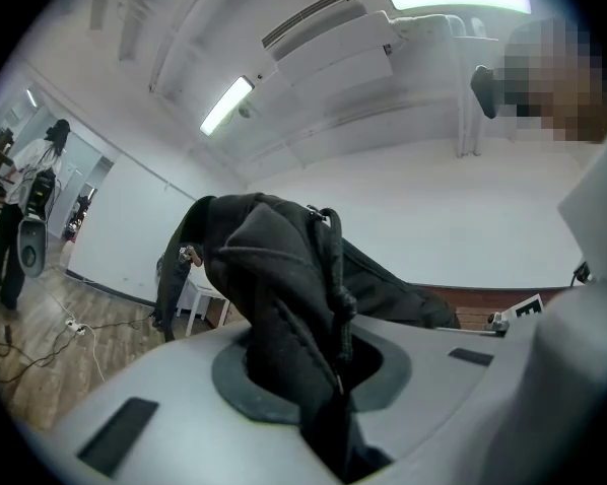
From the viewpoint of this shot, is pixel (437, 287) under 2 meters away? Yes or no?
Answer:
Yes.
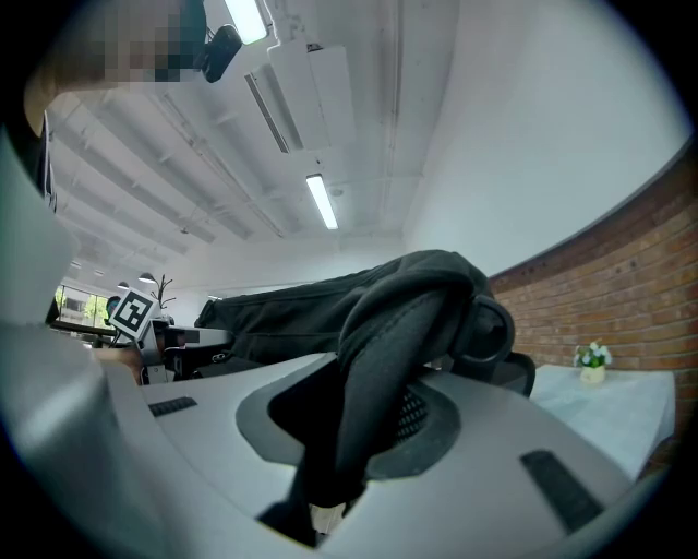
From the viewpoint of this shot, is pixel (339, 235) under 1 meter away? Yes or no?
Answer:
No.
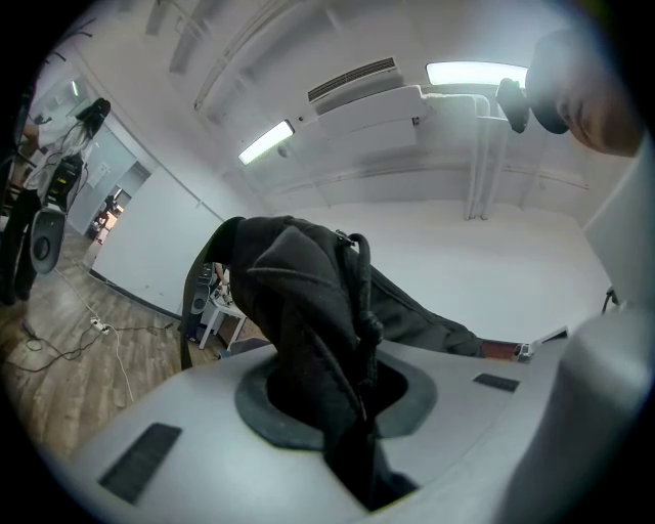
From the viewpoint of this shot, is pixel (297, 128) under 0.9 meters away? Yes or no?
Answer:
No.
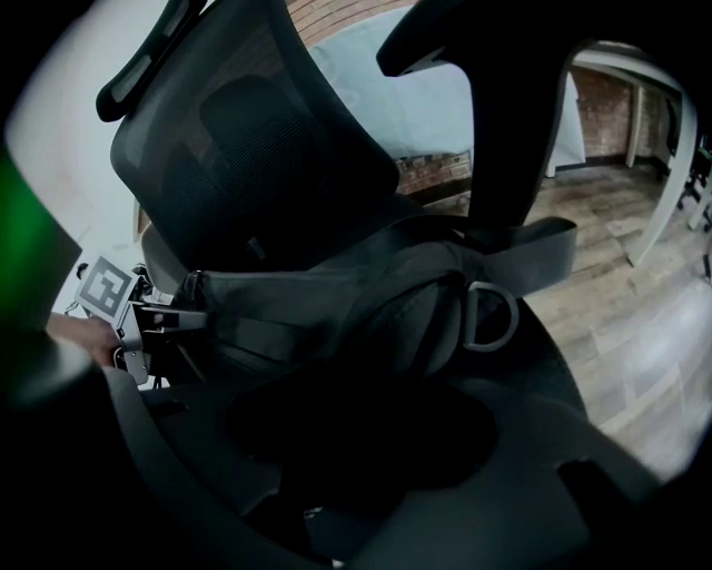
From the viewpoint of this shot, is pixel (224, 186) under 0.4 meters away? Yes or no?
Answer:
Yes.
